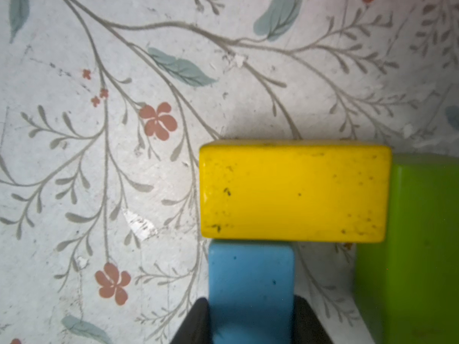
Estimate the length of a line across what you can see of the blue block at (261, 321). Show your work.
Physical size ≈ 2.7 cm
Opposite edges: (209, 320), (292, 322)
Size in pixels = √((292 − 209)² + (322 − 320)²) = 83 px
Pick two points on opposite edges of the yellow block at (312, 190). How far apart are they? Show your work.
Physical size ≈ 5.7 cm
Opposite edges: (199, 187), (389, 193)
Size in pixels = √((389 − 199)² + (193 − 187)²) = 190 px
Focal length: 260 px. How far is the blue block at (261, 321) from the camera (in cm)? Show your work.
Distance from the camera = focal length × physical size / size in pixels = 260 × 2.7 / 83 = 8.5 cm
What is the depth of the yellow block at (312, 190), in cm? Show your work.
Distance from the camera = focal length × physical size / size in pixels = 260 × 5.7 / 190 = 7.8 cm
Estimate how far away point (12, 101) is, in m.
0.108
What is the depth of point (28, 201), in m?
0.114
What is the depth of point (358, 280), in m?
0.105
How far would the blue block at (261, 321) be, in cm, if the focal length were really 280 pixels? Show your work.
Distance from the camera = focal length × physical size / size in pixels = 280 × 2.7 / 83 = 9.1 cm
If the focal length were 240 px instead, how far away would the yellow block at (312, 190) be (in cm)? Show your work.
Distance from the camera = focal length × physical size / size in pixels = 240 × 5.7 / 190 = 7.2 cm
